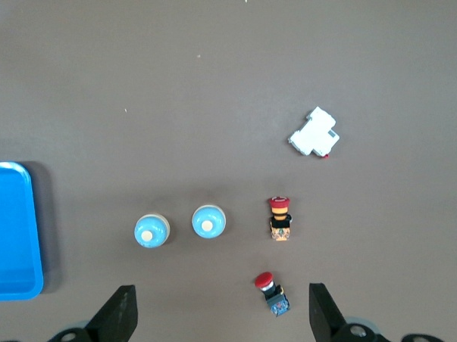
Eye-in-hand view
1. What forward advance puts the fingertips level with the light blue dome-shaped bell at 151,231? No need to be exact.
0.35 metres
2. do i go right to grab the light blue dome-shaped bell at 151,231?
nope
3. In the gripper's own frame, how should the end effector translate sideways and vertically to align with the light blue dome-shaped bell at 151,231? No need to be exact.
0.15 metres to the left; 0.07 metres down
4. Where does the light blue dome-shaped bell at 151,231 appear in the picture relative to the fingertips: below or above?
above
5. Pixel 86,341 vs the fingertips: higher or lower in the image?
lower
